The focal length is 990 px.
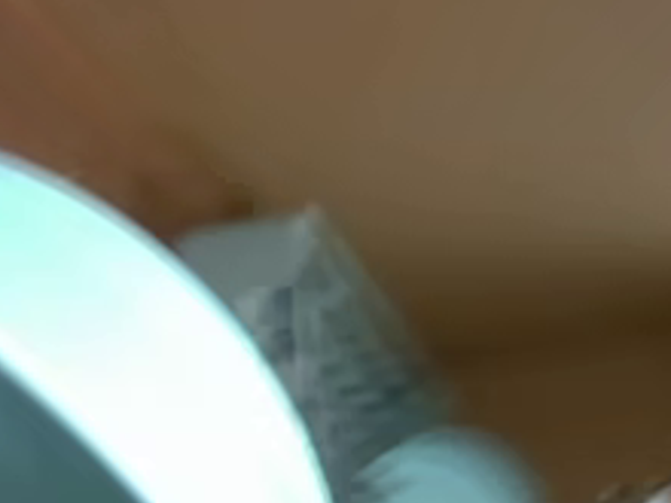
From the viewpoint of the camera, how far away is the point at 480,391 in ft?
4.052

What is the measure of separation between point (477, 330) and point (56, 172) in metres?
0.668

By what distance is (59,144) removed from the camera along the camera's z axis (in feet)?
2.053

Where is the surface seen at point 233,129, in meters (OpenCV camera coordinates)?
(-0.080, -0.096, 0.792)

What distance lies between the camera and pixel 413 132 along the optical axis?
80.6cm

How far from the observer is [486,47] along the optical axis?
2.337 ft

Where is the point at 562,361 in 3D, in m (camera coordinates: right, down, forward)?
(0.280, 0.136, 1.210)

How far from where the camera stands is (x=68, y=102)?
64.5 centimetres

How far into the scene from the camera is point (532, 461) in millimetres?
1184

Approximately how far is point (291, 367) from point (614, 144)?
33.9 centimetres

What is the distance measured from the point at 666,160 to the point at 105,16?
47.9 centimetres

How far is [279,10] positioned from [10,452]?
568 millimetres

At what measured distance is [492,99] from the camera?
0.768 meters

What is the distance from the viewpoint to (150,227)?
73.0 centimetres

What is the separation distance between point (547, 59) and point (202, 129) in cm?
27.0

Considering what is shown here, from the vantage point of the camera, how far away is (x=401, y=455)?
0.972 meters

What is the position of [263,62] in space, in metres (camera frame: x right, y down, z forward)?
(-0.051, -0.135, 0.720)

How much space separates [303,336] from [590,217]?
1.173ft
